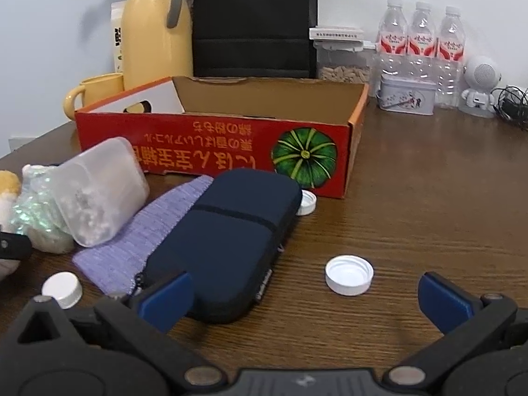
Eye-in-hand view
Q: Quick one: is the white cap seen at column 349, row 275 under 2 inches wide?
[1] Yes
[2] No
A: 1
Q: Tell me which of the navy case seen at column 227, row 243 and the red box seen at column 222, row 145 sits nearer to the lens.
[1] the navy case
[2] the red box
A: 1
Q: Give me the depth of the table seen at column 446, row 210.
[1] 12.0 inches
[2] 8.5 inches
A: 1
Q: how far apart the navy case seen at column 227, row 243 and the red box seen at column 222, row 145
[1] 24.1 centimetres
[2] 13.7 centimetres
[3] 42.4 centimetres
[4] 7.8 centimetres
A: 2
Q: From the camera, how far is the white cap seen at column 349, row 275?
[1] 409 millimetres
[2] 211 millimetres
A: 2
